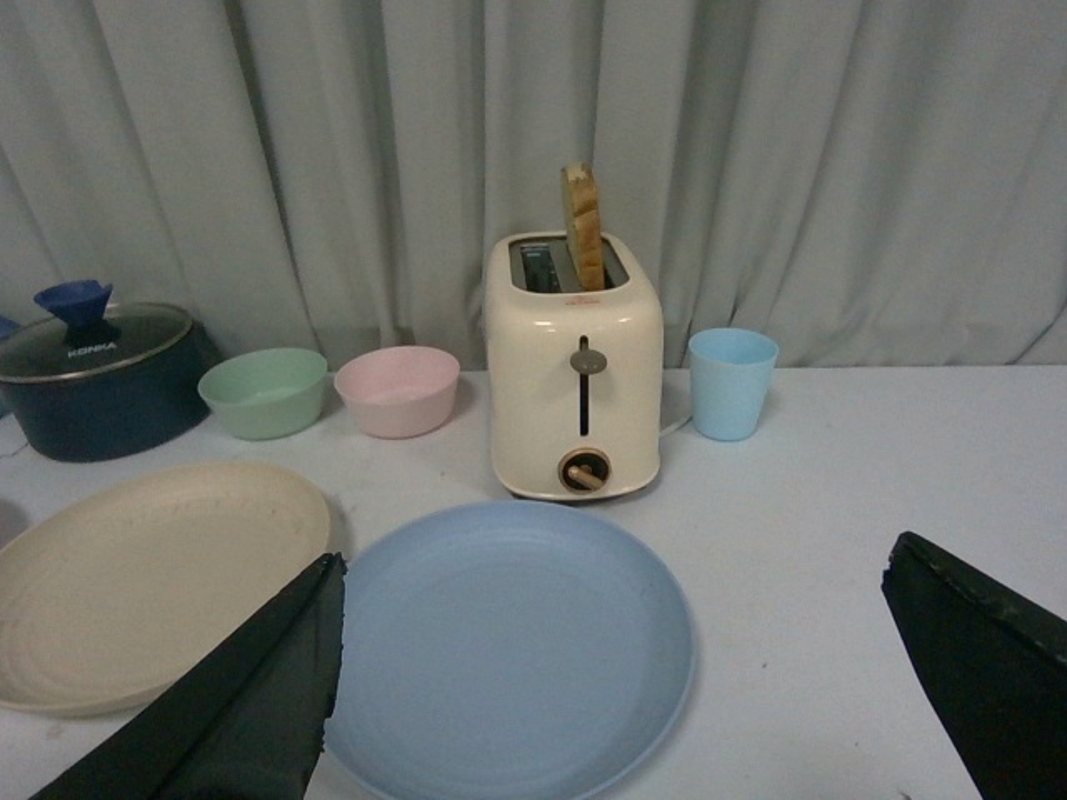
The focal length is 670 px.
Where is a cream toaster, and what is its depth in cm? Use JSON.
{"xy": [576, 354], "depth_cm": 44.5}
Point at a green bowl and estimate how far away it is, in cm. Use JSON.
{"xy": [272, 404], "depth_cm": 59.2}
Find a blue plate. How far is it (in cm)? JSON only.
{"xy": [520, 654], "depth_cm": 39.4}
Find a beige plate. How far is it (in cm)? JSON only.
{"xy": [120, 590], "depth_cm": 44.7}
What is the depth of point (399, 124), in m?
0.56
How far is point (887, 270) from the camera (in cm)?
63.2
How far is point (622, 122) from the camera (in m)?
0.55
